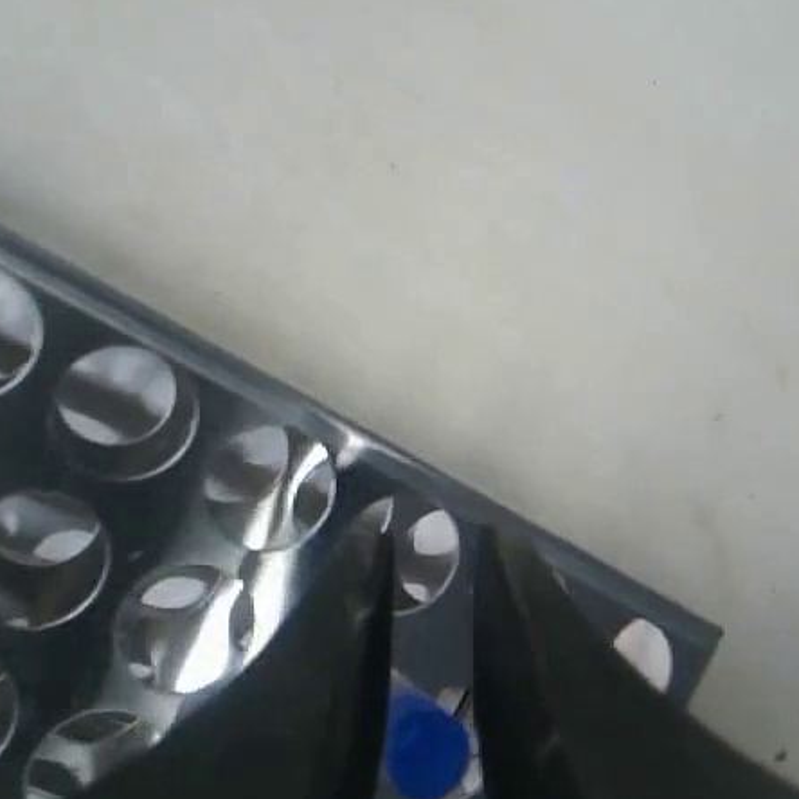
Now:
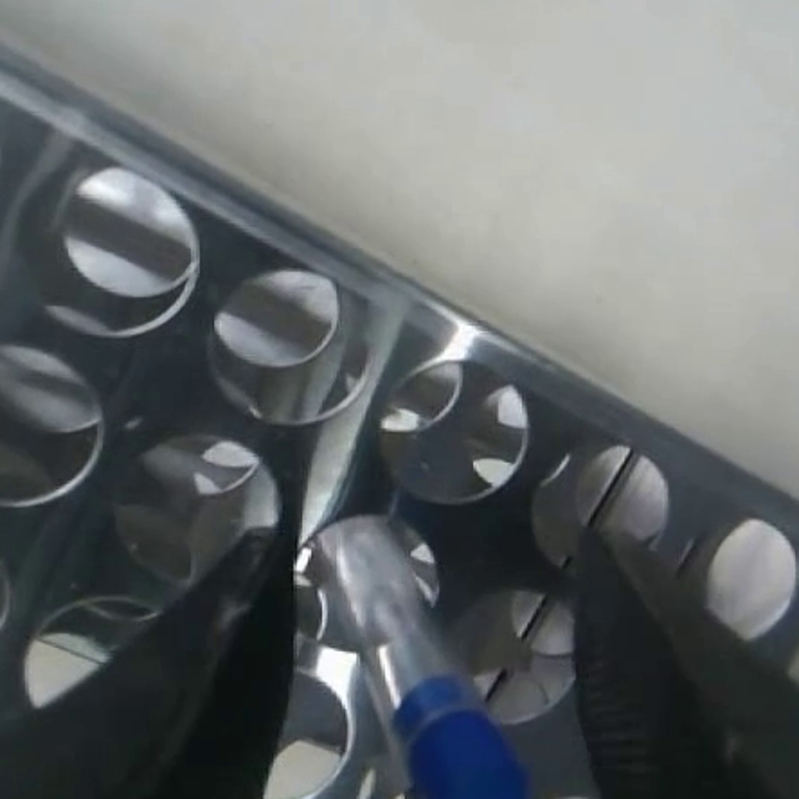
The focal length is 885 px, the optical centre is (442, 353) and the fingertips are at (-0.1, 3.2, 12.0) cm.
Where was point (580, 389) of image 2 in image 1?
[495, 511]
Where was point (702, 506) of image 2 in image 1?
[597, 609]
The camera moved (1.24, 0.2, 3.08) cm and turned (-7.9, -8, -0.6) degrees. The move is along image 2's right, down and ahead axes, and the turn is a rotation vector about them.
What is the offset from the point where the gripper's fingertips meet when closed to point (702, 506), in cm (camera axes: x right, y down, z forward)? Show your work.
Same point in image 1: (597, 609)
Lens distortion: small
With the camera's turn undone = (597, 609) rotated by (7.9, 8, 0.6) degrees = (720, 490)
Shift in x = 720 - 702 = 18 px
Pixels from centre = 720 - 442 = 278 px
Depth = (focal length * move right - pixels from centre * move ahead) / shift = (885 * 1.24 - 278 * 3.08) / 18 = (1097.4 - 856.24) / 18 = 241.16 / 18 = 13.4 cm
Right of the camera = (x - centre x) * depth / focal length = (702 - 442) * 13.4 / 885 = 3.9 cm
Down from the camera = (y - centre y) * depth / focal length = (506 - 353) * 13.4 / 885 = 2.3 cm
From the fingertips = (right, down, depth) - fingertips = (3.9, 2.3, 13.4) - (-0.1, 3.2, 12.0) = (4.0, -0.9, 1.4) cm
Between the fingers? no
